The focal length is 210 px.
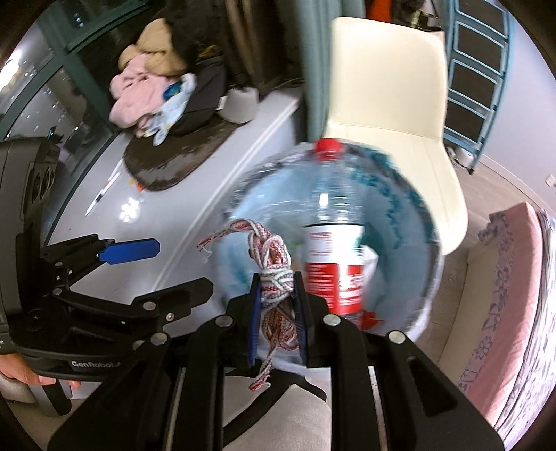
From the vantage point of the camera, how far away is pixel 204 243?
0.151 meters

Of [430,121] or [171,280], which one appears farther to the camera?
[430,121]

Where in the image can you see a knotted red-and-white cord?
(275, 278)

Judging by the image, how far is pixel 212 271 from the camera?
202 millimetres

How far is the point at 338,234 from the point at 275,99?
0.484m

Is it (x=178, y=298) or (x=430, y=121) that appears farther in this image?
(x=430, y=121)

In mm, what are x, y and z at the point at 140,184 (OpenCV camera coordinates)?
(-340, -113, 448)

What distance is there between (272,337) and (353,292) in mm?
106

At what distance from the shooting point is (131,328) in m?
0.073

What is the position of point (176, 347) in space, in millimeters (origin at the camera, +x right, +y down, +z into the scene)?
(-38, 46, 67)

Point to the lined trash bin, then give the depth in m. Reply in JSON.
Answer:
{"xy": [427, 243], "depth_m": 0.175}

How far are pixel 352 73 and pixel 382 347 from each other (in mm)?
637

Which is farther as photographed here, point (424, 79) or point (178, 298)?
point (424, 79)

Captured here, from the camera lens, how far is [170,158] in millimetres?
418

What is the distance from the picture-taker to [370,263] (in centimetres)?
23.1

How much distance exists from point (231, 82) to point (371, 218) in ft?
1.295

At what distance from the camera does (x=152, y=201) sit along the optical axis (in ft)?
1.400

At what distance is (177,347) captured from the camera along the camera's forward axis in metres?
0.067

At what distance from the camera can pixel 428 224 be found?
178mm
